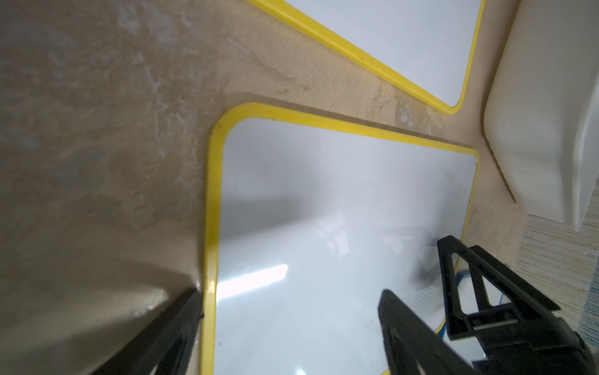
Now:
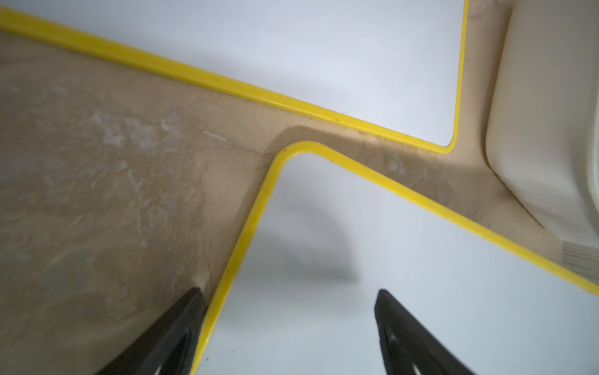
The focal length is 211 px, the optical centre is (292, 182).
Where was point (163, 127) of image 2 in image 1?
[184, 21]
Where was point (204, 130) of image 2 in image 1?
[227, 36]
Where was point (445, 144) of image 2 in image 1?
[452, 105]
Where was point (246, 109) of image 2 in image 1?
[272, 20]
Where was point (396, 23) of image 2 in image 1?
out of view
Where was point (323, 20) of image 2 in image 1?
out of view
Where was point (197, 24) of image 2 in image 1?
out of view
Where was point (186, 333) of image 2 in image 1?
on the gripper
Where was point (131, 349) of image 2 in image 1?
on the gripper
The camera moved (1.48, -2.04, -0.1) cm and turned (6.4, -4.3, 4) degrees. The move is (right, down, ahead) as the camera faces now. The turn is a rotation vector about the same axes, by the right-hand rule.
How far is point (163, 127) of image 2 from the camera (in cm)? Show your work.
Same point in image 1: (184, 21)
Lens distortion: small, but non-square pixels can throw off triangulation
Depth by eye ≈ 8.0 cm
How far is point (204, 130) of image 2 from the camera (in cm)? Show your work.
Same point in image 1: (227, 36)
Lens distortion: small, but non-square pixels can throw off triangulation
Depth by eye ≈ 8.6 cm
